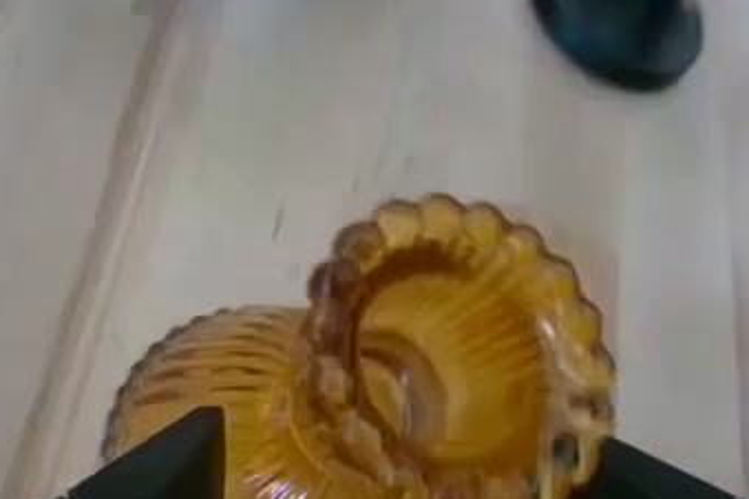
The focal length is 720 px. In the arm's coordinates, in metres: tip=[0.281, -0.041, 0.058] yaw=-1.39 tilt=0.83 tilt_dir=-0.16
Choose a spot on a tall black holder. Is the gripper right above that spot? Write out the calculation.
Tall black holder: pixel (613, 5)
Spot straight below the gripper: (379, 438)
Offset right in the picture ~ 0.103 m
Offset up in the picture ~ 0.158 m
Picture right, in the arm's axes = (cos(yaw), sin(yaw)) = (cos(-1.39), sin(-1.39)) = (0.180, -0.984)
Picture up, in the arm's axes = (-sin(yaw), cos(yaw)) = (0.984, 0.180)
Move = offset right * picture right + offset up * picture up = 0.103 * (0.180, -0.984) + 0.158 * (0.984, 0.180) = (0.174, -0.073) m
Goal = tip + move = (0.281, -0.041) + (0.174, -0.073) = (0.455, -0.114) m
Length of the move = sqrt(0.174**2 + (-0.073)**2) = 0.189 m
Lined up (within 0.02 m)? 0.189 >= 0.02, so no
